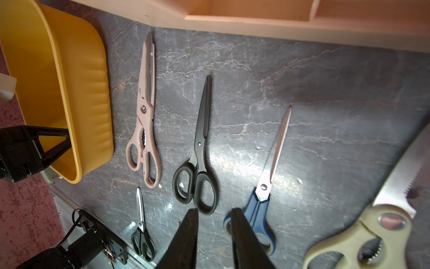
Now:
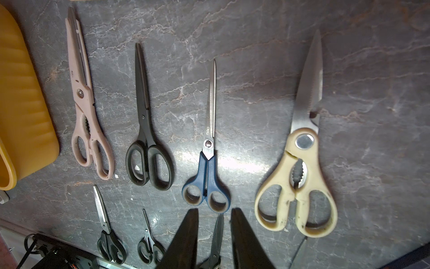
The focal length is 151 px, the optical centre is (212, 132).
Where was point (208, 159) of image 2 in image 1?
[260, 200]
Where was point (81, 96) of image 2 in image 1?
[144, 111]
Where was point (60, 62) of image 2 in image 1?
[129, 77]
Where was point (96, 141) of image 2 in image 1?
[148, 152]
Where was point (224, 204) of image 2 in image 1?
[268, 246]
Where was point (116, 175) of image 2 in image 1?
[160, 185]
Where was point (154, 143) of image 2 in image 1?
[204, 170]
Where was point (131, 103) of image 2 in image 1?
[188, 127]
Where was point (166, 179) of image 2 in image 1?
[209, 204]
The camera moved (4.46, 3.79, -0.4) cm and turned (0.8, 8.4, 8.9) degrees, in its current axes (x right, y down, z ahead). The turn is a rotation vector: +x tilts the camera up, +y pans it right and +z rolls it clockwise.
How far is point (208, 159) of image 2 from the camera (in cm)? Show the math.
Match in image 1: (260, 200)
Lens distortion: small
Without the rotation = (260, 200) rotated by (-0.8, -8.4, -8.9) degrees = (246, 193)
Disparity in x = 246 − 208 = 38 px
Pixels from centre = 246 − 212 = 34 px
Depth = (focal length × move right − pixels from centre × move ahead) ÷ disparity = (151 × 4.46 − 34 × (-0.4)) ÷ 38 = (673.46 − (-13.6)) ÷ 38 = 687.06 ÷ 38 = 18.1 cm
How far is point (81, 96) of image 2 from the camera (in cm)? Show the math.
Match in image 1: (144, 111)
Lens distortion: small
Without the rotation = (144, 111) rotated by (-0.8, -8.4, -8.9) degrees = (113, 125)
Disparity in x = 113 − 81 = 32 px
Pixels from centre = 113 − 212 = -99 px
Depth = (focal length × move right − pixels from centre × move ahead) ÷ disparity = (151 × 4.46 − (-99) × (-0.4)) ÷ 32 = (673.46 − 39.6) ÷ 32 = 633.86 ÷ 32 = 19.8 cm
